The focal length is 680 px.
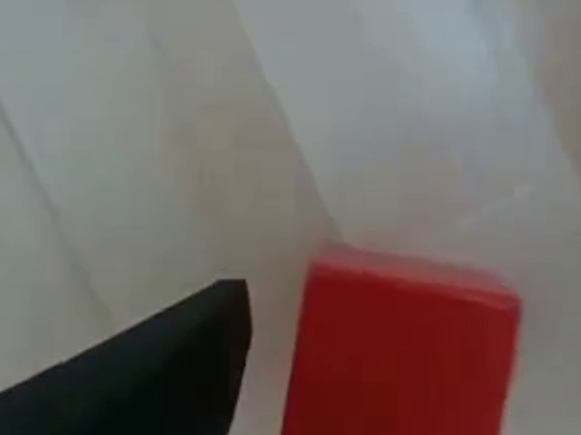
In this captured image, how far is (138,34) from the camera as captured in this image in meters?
0.125

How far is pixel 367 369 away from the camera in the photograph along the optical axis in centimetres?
8.9

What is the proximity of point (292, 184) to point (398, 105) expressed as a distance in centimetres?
2.4

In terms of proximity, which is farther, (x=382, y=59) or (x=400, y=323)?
(x=382, y=59)

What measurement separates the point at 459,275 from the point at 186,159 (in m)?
0.054

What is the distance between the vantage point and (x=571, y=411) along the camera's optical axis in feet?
0.391

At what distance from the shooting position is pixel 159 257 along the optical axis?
12.7 centimetres

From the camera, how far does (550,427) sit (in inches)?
4.72

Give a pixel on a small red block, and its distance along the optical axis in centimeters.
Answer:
(400,369), 8.9 centimeters

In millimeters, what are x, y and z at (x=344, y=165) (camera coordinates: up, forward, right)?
(9, 122, 10)

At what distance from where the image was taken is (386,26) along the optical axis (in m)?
0.120

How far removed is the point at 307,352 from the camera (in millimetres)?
90

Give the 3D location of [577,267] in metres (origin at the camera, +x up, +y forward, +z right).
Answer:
(-0.009, 0.118, 0.053)

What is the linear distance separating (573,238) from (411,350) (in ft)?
0.159

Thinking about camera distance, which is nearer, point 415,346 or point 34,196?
point 415,346

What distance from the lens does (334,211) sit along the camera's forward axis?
0.403ft

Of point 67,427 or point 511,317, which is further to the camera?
point 511,317
